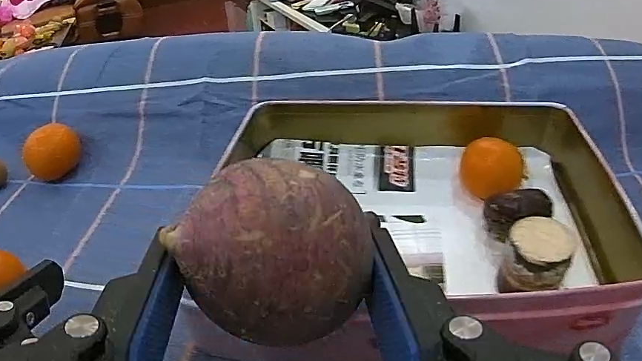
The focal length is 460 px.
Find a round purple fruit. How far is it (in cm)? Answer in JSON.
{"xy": [275, 263], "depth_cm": 9.0}
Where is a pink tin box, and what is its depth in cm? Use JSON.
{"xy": [620, 300], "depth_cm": 12.1}
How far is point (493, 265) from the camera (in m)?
0.200
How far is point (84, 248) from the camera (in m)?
0.250
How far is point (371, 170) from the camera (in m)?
0.280
